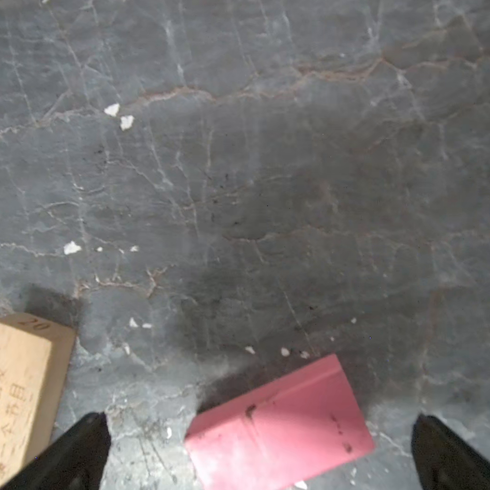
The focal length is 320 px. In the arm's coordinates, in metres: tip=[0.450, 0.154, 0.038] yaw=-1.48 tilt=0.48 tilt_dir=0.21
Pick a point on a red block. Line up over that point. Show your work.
Red block: at (286, 431)
Spot straight below the gripper: (269, 410)
Offset right in the image ≈ 0.006 m
Offset up in the image ≈ -0.006 m
Image right, in the arm's axes = (cos(yaw), sin(yaw)) = (cos(-1.48), sin(-1.48)) = (0.091, -0.996)
Image up, in the arm's axes = (-sin(yaw), cos(yaw)) = (0.996, 0.091)
Move = offset right × image right + offset up × image up = 0.006 × (0.091, -0.996) + (-0.006) × (0.996, 0.091) = (-0.005, -0.007) m
Target = tip + move = (0.450, 0.154) + (-0.005, -0.007) = (0.445, 0.147) m
Distance to move = √((-0.005)² + (-0.007)²) = 0.009 m
Lined up before moving (within 0.02 m)? 0.009 < 0.02, so yes
